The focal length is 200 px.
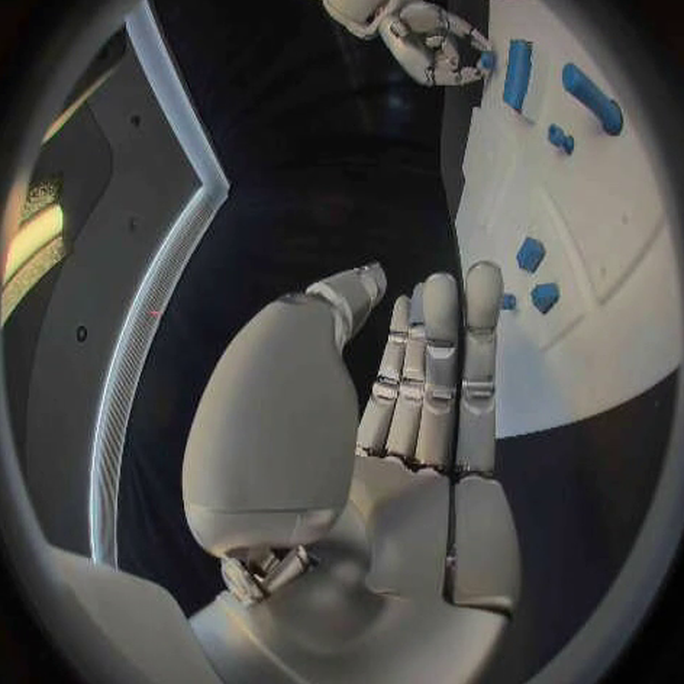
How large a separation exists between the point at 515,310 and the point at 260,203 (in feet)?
4.156

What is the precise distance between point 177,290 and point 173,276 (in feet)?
0.311

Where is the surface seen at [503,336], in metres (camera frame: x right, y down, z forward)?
(0.183, -0.004, 0.177)

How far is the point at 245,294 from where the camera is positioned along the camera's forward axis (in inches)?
31.59

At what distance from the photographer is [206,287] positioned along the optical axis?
0.908 m

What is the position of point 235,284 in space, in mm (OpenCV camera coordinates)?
(-510, -219, 841)

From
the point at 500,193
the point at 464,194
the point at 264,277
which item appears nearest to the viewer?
the point at 500,193

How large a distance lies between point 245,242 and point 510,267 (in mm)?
1097

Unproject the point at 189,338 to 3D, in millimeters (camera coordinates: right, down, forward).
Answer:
(-793, -13, 834)

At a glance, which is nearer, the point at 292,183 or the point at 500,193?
the point at 500,193

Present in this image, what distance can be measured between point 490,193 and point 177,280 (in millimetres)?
1562

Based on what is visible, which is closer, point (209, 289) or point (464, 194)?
point (464, 194)

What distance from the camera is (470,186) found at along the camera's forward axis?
267mm

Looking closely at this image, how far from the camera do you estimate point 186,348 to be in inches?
32.28

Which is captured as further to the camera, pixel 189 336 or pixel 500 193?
pixel 189 336

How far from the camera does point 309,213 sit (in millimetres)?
858

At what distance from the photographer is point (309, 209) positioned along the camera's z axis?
2.847 feet

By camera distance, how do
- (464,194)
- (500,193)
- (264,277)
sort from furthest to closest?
(264,277) → (464,194) → (500,193)

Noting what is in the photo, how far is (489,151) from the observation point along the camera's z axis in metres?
0.177

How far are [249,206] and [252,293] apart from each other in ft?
1.957

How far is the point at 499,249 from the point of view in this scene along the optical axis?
18.6 cm

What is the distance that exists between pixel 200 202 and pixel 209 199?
7.1cm

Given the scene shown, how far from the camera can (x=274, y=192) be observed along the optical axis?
100.9 centimetres
